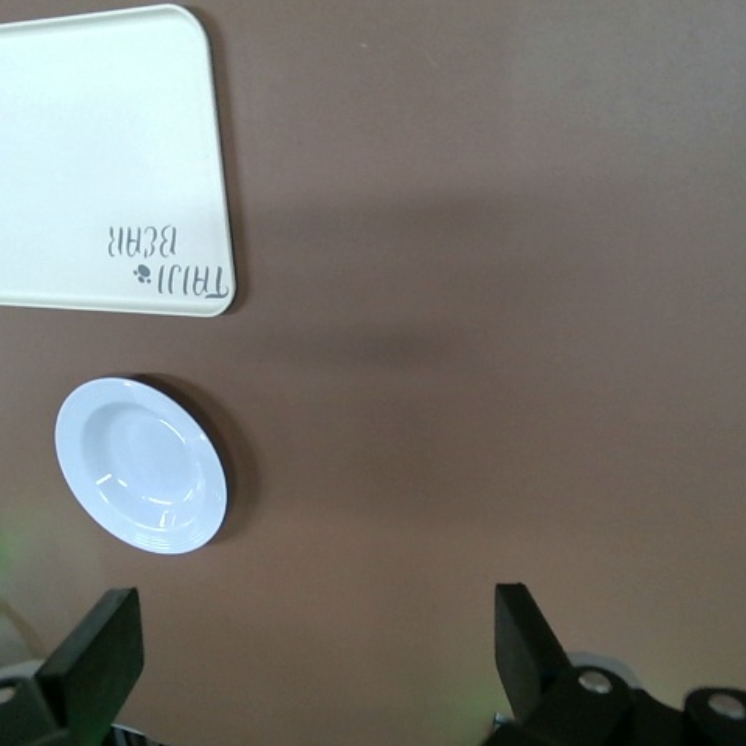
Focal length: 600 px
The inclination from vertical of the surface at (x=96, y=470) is 64 deg.
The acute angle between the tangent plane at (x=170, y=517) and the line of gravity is 61 deg.
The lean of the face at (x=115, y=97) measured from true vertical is 89 deg.
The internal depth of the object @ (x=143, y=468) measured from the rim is 2.6 centimetres.
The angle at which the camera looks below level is 62 deg.
